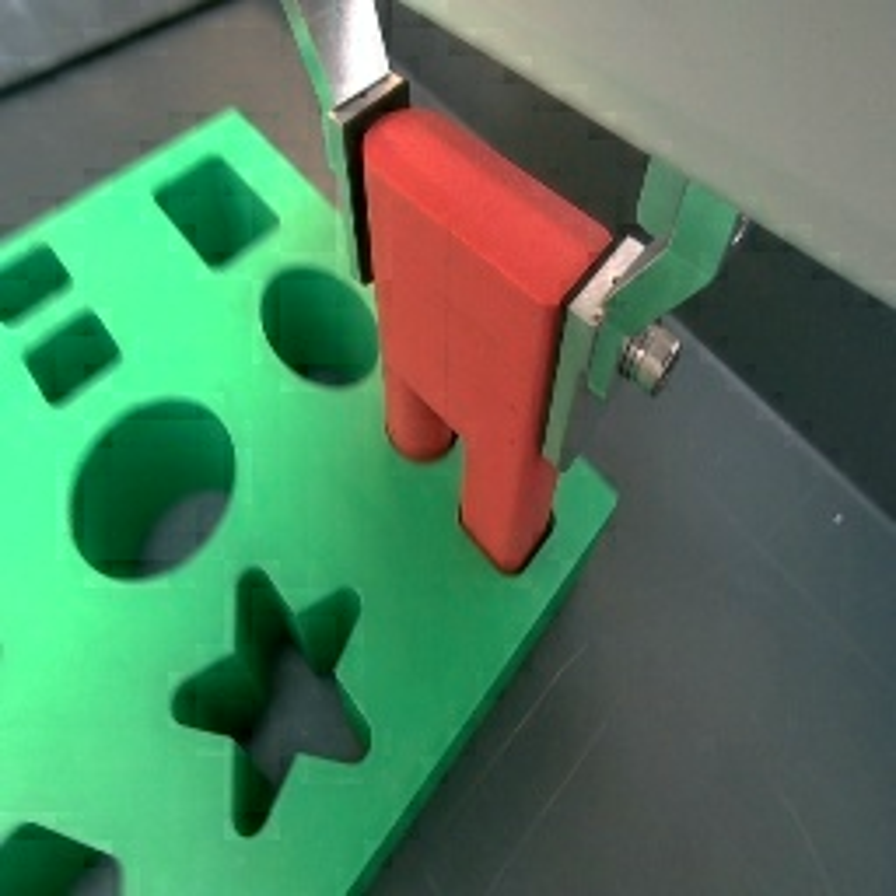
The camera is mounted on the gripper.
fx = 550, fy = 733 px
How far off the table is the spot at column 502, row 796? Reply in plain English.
It's 0.0 cm up.
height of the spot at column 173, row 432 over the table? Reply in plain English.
It's 3.5 cm up.
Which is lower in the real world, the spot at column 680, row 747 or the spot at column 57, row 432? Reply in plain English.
The spot at column 680, row 747 is lower.
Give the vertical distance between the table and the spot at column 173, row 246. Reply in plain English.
It's 4.8 cm up.
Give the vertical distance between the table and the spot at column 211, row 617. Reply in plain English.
Its height is 4.9 cm.
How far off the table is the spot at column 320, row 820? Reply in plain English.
It's 4.9 cm up.
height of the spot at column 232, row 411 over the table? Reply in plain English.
It's 4.9 cm up.
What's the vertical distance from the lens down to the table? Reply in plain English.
The camera is at 20.8 cm.
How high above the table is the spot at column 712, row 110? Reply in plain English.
Its height is 17.0 cm.
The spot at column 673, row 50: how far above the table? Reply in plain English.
Its height is 17.3 cm.
